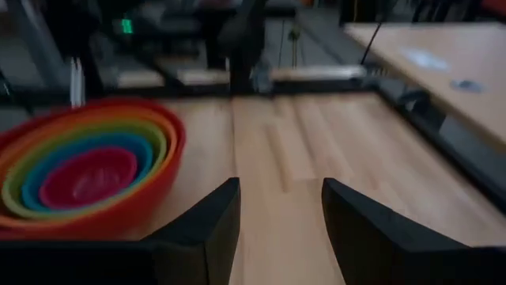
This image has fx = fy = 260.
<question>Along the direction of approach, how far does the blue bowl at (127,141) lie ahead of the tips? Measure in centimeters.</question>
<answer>26.2 centimeters</answer>
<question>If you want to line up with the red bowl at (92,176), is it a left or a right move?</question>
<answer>Left</answer>
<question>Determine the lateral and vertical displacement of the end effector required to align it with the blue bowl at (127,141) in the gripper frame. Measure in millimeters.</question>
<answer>Left: 200 millimeters / down: 75 millimeters</answer>
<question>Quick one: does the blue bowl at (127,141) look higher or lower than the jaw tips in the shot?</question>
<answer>Higher</answer>
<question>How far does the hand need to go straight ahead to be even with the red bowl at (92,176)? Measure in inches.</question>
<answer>8.9 inches</answer>
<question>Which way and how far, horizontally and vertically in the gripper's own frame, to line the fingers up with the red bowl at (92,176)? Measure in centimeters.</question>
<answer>Left: 24.2 centimeters / down: 11.6 centimeters</answer>
